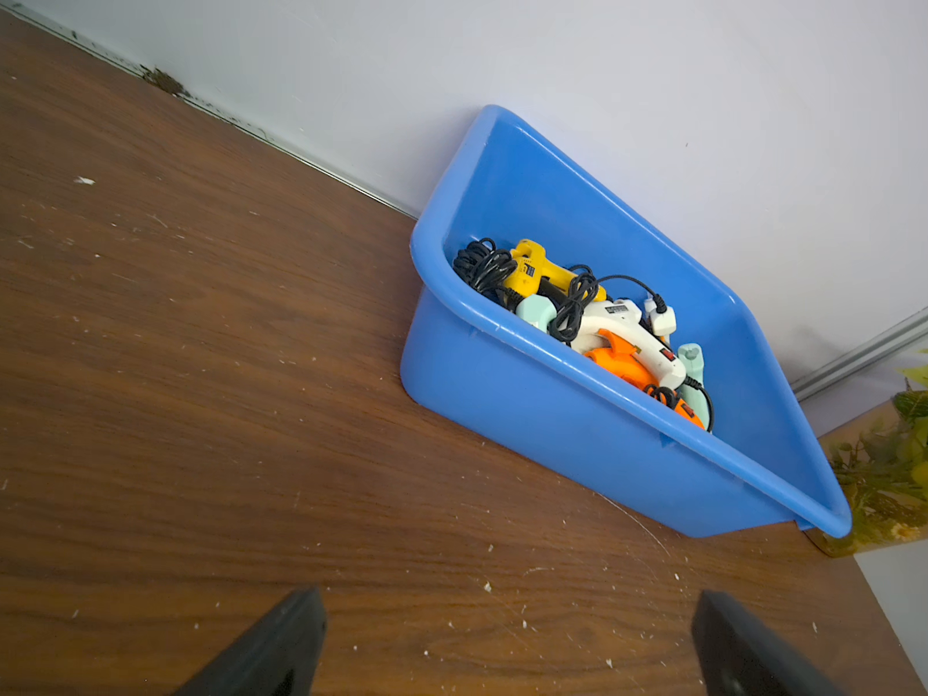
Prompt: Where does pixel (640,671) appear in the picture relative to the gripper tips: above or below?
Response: Below.

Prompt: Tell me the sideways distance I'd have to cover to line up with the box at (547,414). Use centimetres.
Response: Right 3.2 cm.

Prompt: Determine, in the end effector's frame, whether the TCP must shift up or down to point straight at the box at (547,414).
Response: Down.

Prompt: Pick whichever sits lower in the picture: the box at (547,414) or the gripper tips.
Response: The gripper tips.

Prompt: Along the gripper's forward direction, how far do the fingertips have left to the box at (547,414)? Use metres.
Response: 0.167 m.

